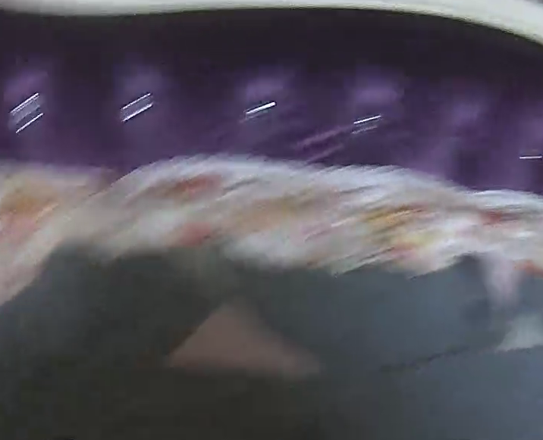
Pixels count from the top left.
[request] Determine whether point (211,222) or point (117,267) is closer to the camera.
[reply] Point (117,267)
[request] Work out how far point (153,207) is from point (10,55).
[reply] Around 180 mm
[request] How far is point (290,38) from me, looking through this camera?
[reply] Around 429 mm
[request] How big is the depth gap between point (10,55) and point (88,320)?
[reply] Around 162 mm
